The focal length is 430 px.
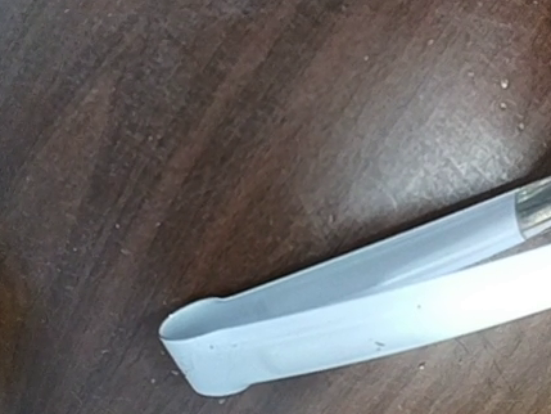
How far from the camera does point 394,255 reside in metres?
0.13

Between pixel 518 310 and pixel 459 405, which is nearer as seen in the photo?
pixel 518 310

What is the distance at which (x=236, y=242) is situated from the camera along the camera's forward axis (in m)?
0.14

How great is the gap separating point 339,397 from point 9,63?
0.558ft

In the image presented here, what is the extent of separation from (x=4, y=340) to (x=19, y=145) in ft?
0.24

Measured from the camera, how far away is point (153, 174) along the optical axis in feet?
0.45

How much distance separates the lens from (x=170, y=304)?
0.465 ft

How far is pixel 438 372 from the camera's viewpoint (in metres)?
0.15

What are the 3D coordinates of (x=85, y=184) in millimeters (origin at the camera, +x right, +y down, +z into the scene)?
(-64, -8, 135)

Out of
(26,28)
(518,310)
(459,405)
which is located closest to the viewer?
(518,310)

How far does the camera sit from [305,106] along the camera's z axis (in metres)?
0.13

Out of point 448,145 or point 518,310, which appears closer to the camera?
point 518,310

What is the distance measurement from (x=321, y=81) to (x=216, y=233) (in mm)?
59

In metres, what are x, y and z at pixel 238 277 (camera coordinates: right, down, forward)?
(-0.012, 0.023, 0.141)

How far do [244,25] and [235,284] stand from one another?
0.276 ft

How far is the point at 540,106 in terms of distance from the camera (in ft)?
0.44

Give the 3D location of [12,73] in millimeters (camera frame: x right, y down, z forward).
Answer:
(-93, -47, 129)

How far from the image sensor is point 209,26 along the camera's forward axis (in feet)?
0.42

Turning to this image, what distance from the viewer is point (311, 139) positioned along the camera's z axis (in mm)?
135

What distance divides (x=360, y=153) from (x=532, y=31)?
0.08 metres

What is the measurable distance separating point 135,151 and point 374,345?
94mm

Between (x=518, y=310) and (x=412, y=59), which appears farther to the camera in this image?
(x=412, y=59)

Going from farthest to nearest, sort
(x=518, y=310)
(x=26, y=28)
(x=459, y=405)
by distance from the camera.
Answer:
(x=459, y=405) → (x=26, y=28) → (x=518, y=310)
